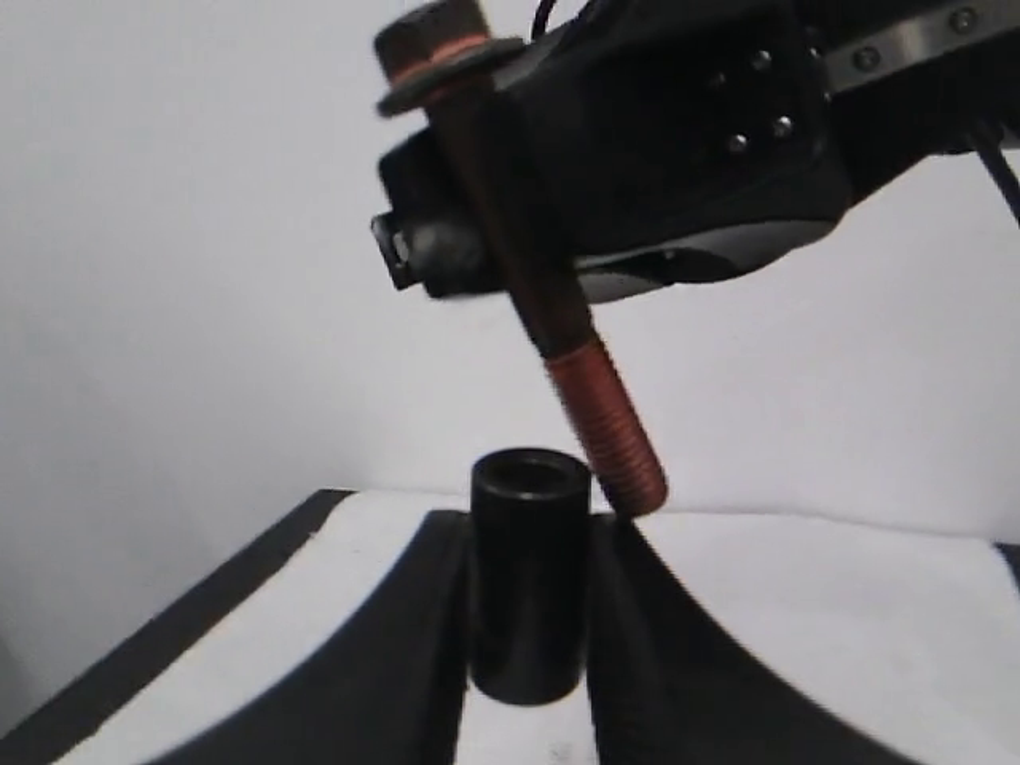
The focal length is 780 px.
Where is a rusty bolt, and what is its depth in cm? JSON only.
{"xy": [534, 286], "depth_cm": 10.1}
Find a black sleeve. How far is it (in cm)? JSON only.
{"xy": [531, 574], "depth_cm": 10.7}
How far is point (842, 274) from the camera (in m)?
0.599
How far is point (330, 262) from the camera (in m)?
0.730
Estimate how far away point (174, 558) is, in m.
0.952
